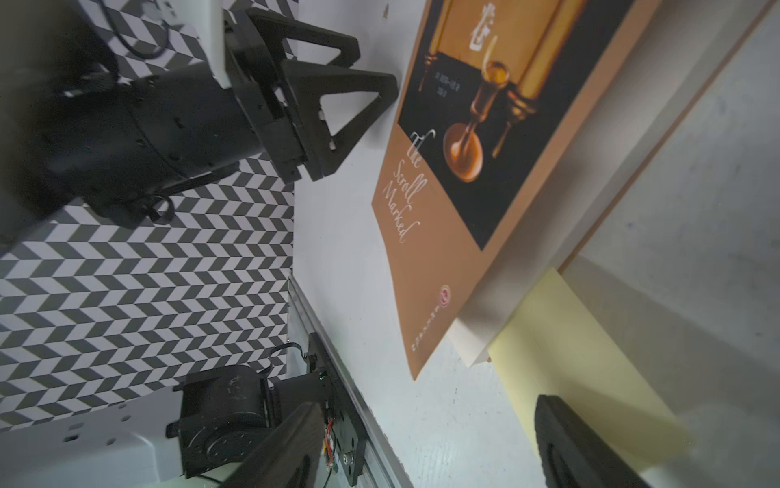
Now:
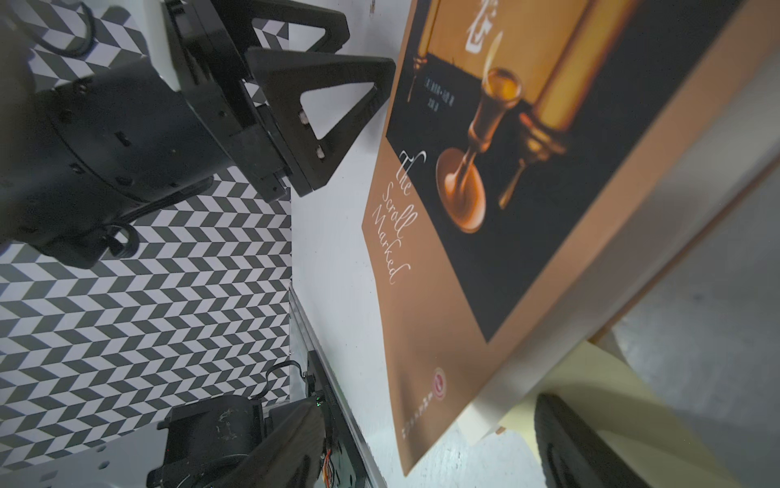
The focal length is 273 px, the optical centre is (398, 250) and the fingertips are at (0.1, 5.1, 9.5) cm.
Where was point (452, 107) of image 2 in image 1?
[458, 92]
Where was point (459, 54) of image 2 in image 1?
[464, 52]
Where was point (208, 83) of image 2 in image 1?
[250, 83]
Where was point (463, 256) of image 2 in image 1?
[465, 200]
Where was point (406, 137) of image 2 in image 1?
[416, 122]
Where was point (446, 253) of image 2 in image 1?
[452, 203]
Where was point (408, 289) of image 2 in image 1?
[418, 242]
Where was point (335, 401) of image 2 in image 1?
[337, 375]
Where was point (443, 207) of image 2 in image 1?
[449, 168]
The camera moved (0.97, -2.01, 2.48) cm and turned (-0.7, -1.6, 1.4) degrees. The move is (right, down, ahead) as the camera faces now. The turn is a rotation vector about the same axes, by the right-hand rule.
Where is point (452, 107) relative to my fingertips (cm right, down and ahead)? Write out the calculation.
In image 1: (458, 92)
Lens distortion: small, but non-square pixels can throw off triangulation
Depth ~ 9.7 cm
Right of the camera ~ 1.9 cm
Down from the camera ~ -4.7 cm
From the fingertips = (right, down, depth) - fingertips = (1.9, -4.7, 9.7) - (0.1, 5.1, 9.5) = (1.8, -9.8, 0.2) cm
Is that point where the fingertips would close? no
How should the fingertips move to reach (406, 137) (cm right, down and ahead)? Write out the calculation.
In image 1: (416, 122)
Lens distortion: small, but non-square pixels can throw off triangulation
Depth ~ 13.4 cm
Right of the camera ~ 0.3 cm
Down from the camera ~ -5.2 cm
From the fingertips = (right, down, depth) - fingertips = (0.3, -5.2, 13.4) - (0.1, 5.1, 9.5) = (0.2, -10.3, 3.9) cm
Is that point where the fingertips would close? no
